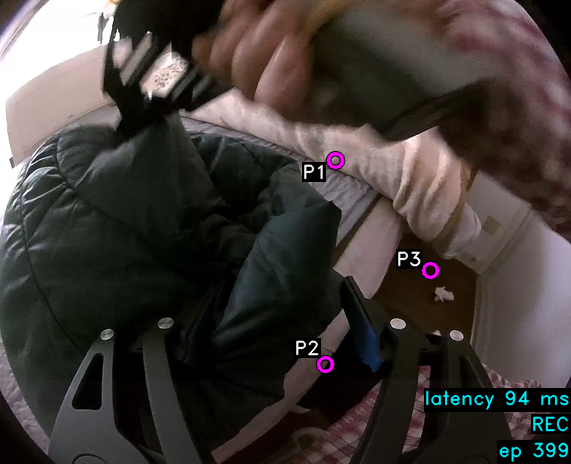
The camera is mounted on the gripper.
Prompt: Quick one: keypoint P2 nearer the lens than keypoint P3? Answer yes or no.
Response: Yes.

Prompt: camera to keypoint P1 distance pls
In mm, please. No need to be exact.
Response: 336

